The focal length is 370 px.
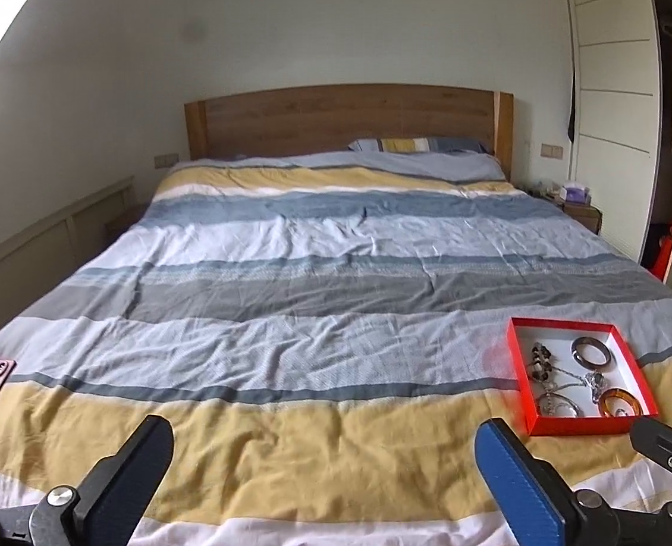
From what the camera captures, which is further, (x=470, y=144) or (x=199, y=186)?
(x=470, y=144)

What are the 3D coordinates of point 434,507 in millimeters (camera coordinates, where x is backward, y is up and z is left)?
(-293, -223, -98)

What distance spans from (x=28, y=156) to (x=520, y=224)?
1.972 m

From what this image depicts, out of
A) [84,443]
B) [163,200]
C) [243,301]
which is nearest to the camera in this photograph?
[84,443]

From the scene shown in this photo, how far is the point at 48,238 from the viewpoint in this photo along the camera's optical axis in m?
1.306

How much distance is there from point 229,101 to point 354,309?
5.602ft

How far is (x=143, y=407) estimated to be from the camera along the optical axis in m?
0.420

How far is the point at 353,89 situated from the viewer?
182.0 cm

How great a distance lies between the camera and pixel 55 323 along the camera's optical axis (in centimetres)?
59.9

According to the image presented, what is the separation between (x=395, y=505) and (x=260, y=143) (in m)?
1.952

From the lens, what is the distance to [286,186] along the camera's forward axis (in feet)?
5.021

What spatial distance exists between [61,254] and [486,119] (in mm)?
2331

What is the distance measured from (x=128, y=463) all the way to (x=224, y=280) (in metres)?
0.710

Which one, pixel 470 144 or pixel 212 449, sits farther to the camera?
pixel 470 144

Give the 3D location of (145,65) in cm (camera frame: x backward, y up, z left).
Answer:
(-172.5, 128.5, 110.9)

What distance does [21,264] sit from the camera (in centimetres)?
111.7

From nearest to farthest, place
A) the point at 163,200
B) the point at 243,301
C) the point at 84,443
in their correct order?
the point at 84,443, the point at 243,301, the point at 163,200

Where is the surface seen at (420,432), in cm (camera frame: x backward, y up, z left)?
(-38.3, -17.9, -9.8)

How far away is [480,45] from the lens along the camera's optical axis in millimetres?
1706

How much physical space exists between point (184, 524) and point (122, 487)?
0.298 m

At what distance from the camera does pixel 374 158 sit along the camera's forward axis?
171.1 centimetres

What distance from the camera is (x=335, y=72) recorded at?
5.950 feet

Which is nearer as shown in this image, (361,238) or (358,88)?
(361,238)
